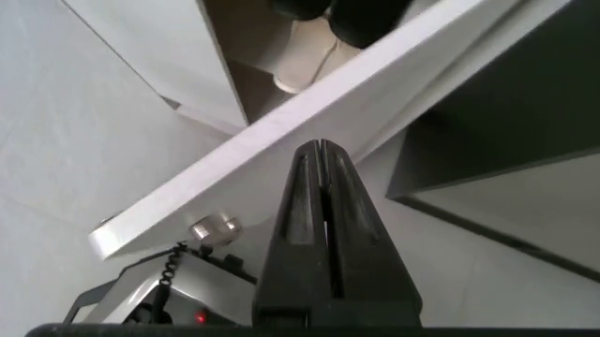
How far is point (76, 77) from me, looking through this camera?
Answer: 909 millimetres
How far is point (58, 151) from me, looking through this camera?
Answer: 864 millimetres
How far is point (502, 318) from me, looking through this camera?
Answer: 840 millimetres
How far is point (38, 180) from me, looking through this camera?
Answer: 849 millimetres
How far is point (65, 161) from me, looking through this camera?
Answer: 858 millimetres
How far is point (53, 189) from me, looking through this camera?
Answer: 845 millimetres
